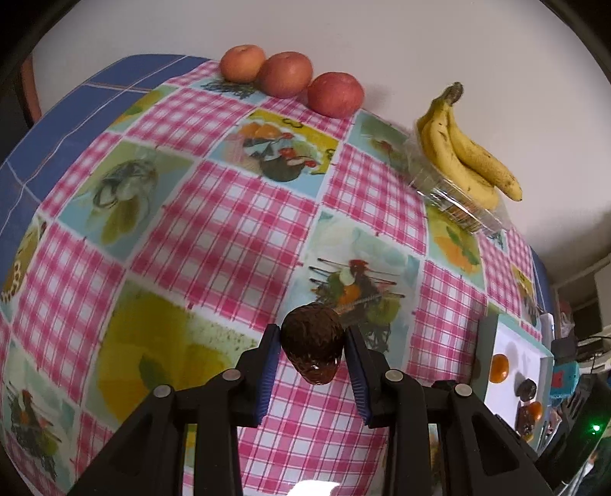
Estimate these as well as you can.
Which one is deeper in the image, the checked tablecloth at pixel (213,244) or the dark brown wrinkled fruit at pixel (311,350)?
checked tablecloth
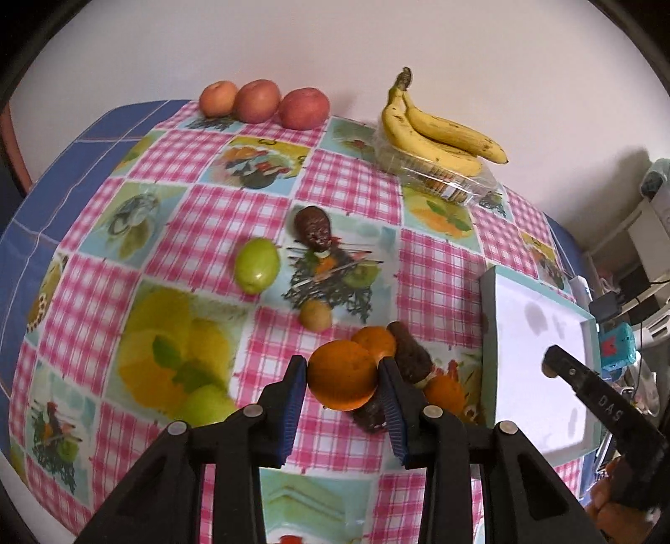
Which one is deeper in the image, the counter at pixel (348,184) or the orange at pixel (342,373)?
counter
